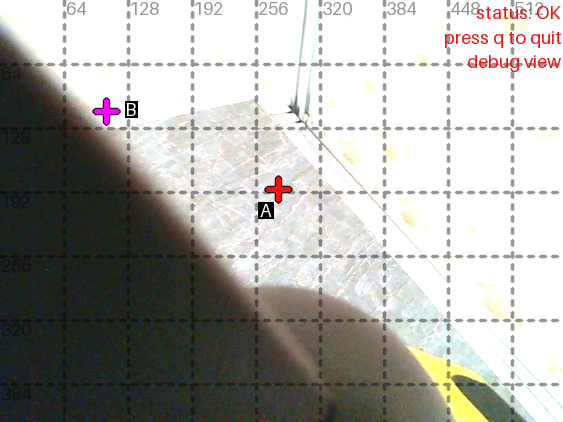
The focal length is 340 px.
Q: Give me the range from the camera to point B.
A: 0.458 m.
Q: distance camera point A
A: 0.420 m.
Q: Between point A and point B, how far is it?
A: 0.259 m.
